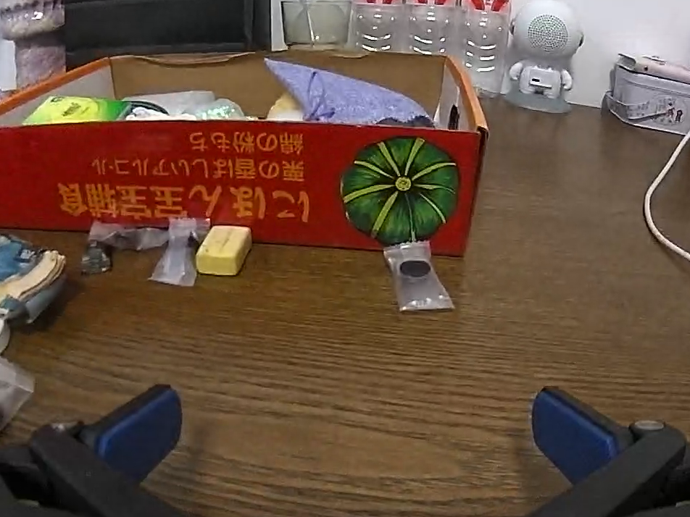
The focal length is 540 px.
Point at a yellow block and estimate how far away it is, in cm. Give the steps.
Location: (225, 250)
Opposite edges: (198, 251), (249, 251)
Size in the image = 249 - 198 = 51 px
Physical size ≈ 2.6 cm
Depth = focal length * physical size / size in the image = 540 * 2.6 / 51 = 27.5 cm
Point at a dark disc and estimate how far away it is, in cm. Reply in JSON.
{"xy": [414, 267], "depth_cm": 26.5}
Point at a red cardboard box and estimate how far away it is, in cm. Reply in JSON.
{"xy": [219, 190], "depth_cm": 27.7}
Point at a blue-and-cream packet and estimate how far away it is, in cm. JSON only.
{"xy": [9, 277], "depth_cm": 22.3}
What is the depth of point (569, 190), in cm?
38.6
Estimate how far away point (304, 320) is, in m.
0.24
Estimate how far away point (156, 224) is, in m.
0.29
